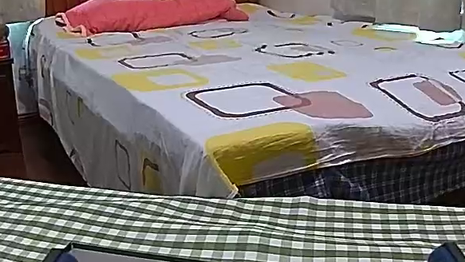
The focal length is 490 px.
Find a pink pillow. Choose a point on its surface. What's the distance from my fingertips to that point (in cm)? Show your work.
Where the fingertips would meet: at (254, 260), depth ≈ 12.9 cm
Pink pillow: at (100, 14), depth ≈ 227.6 cm
Forward = object depth - fingertip depth = 227.6 - 12.9 = 214.7 cm
Right of the fingertips ≈ -73.6 cm
Down from the fingertips ≈ -57.6 cm
Straight-line distance = √(forward² + right² + down²) = √(214.7² + (-73.6)² + (-57.6)²) = 234.2 cm
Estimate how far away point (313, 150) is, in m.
0.91
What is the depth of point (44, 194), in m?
0.81
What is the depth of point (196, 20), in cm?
243.0
